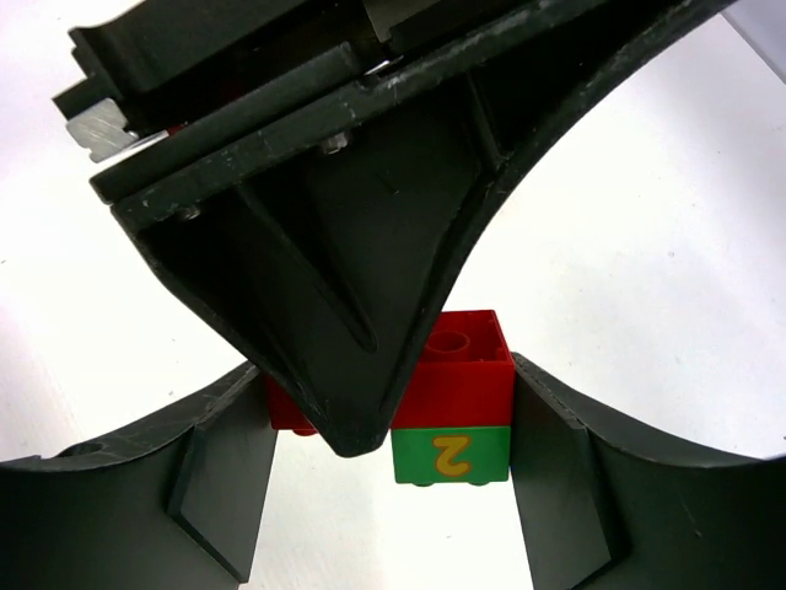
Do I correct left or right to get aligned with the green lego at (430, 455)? The answer is right.
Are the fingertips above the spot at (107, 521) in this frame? Yes.
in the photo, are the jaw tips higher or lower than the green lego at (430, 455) In the photo, the jaw tips appear higher than the green lego at (430, 455).
